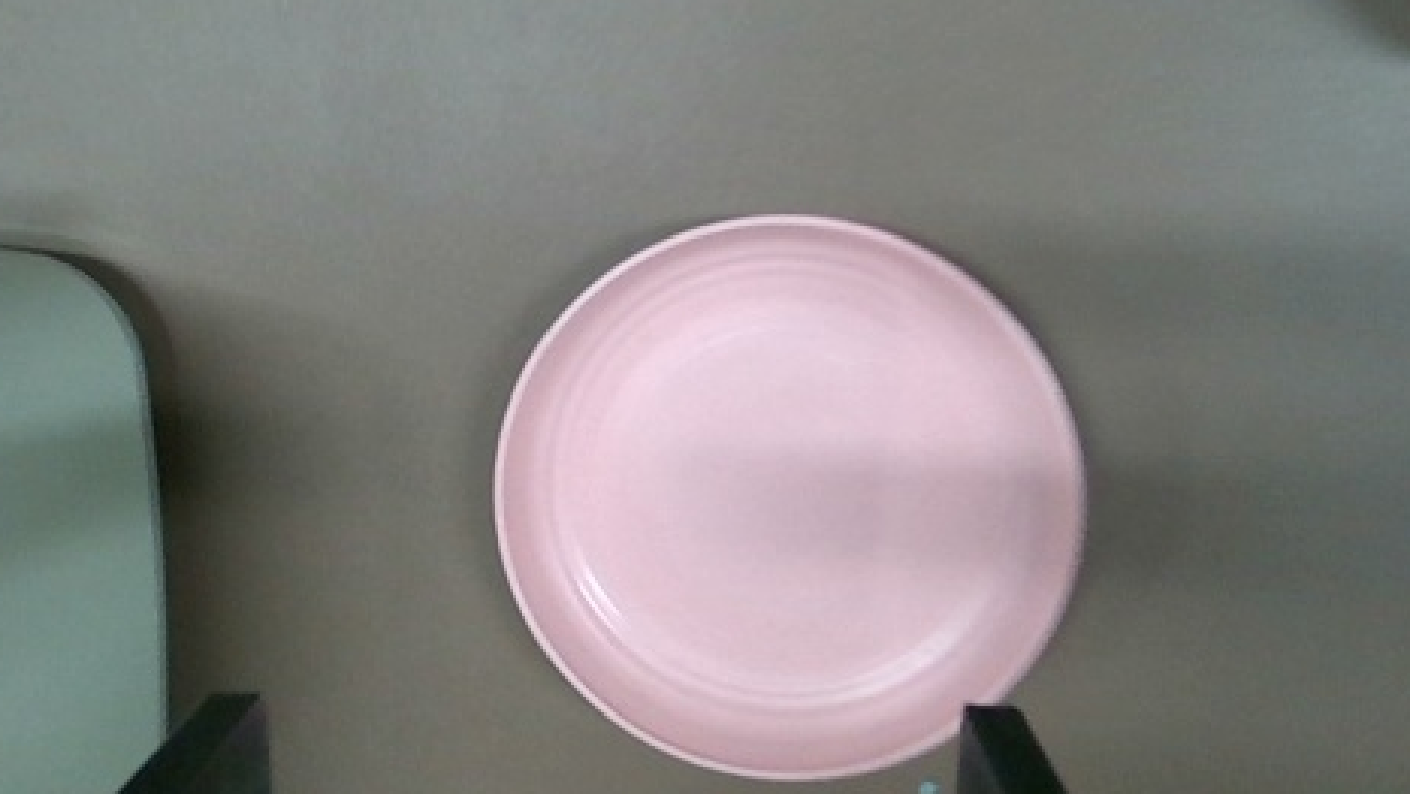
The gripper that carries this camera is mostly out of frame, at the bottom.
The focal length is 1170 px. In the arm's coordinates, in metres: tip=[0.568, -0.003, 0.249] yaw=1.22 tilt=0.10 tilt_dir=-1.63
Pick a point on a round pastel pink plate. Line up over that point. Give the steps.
Round pastel pink plate: pixel (789, 454)
Spot straight below the gripper: (727, 415)
Gap right in the picture ≈ 0.022 m
Gap up in the picture ≈ -0.014 m
Picture right, in the arm's axes = (cos(yaw), sin(yaw)) = (cos(1.22), sin(1.22)) = (0.344, 0.939)
Picture up, in the arm's axes = (-sin(yaw), cos(yaw)) = (-0.939, 0.344)
Move = gap right * picture right + gap up * picture up = 0.022 * (0.344, 0.939) + (-0.014) * (-0.939, 0.344) = (0.021, 0.016) m
New position = tip + move = (0.568, -0.003) + (0.021, 0.016) = (0.589, 0.013) m
Length of the move = sqrt(0.021^2 + 0.016^2) = 0.026 m
Already lined up (within 0.02 m)? 0.026 >= 0.02, so no
